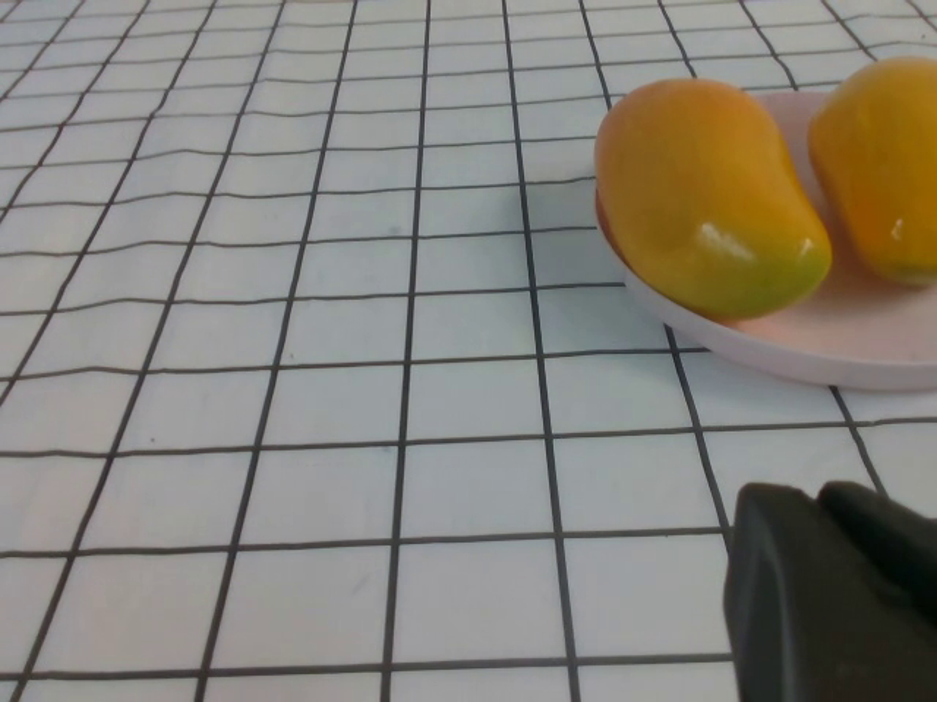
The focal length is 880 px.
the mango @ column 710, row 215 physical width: 6.6 centimeters.
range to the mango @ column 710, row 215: 28.8 centimeters.
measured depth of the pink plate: 31.6 centimeters.
